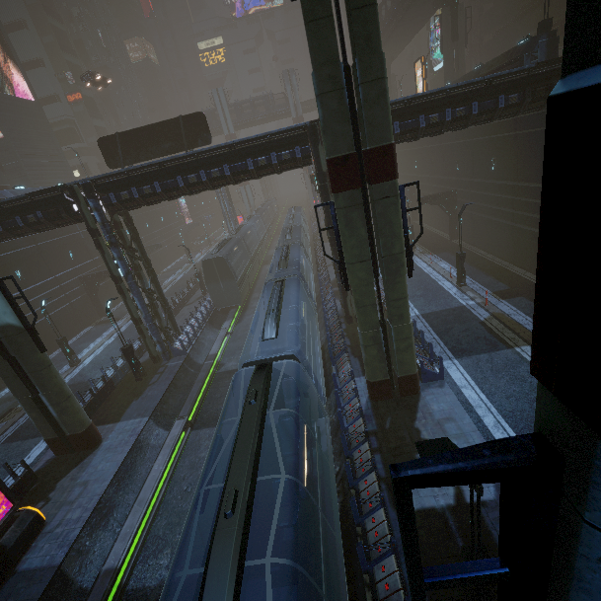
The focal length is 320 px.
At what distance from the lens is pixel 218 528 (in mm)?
5233

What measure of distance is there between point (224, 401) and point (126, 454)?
5327 mm

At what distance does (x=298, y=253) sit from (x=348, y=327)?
8.14 m

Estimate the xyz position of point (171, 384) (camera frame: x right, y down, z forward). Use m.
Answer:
(-7.97, 5.18, 19.63)

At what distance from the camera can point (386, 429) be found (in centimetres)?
1258

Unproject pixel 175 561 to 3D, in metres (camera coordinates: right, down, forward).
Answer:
(-4.33, 9.01, 11.00)

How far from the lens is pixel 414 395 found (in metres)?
13.9

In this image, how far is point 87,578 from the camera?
1087 cm

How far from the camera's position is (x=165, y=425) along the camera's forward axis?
56.3 feet

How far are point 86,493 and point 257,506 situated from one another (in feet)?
32.9

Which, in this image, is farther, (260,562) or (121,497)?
(121,497)

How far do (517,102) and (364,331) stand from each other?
14935 mm

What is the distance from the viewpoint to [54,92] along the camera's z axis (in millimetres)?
63349

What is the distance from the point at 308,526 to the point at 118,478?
984 cm

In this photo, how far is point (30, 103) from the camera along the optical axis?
46067 mm

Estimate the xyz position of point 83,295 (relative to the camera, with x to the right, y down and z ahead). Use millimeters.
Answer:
(-22813, -518, 33558)

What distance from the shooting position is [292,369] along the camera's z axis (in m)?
10.7

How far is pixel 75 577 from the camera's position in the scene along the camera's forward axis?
10776 mm

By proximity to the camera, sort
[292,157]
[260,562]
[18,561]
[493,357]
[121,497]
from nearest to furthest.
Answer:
[260,562], [18,561], [121,497], [493,357], [292,157]

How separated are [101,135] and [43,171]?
3171 cm

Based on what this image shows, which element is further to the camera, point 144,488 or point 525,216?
point 525,216

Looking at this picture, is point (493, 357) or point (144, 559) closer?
point (144, 559)

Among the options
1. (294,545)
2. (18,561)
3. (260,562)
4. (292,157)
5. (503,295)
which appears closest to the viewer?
(260,562)
